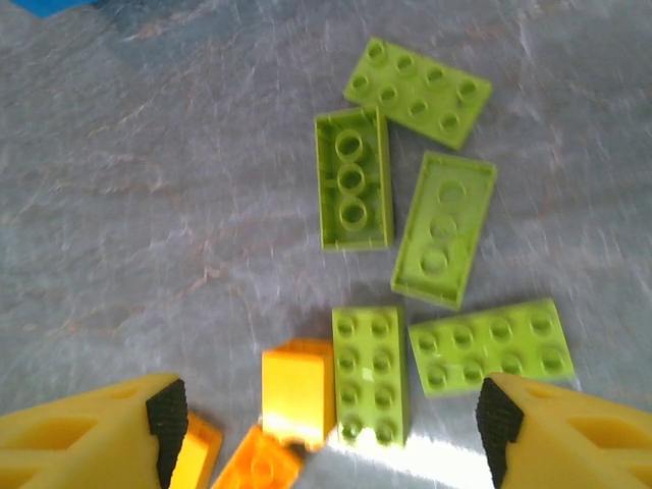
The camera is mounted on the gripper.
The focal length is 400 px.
What lateral direction should the gripper take to retreat from the orange brick at column 297, row 392? Answer: Right.
Does the green brick at column 370, row 374 appear to the right of the jaws? Answer: Yes.
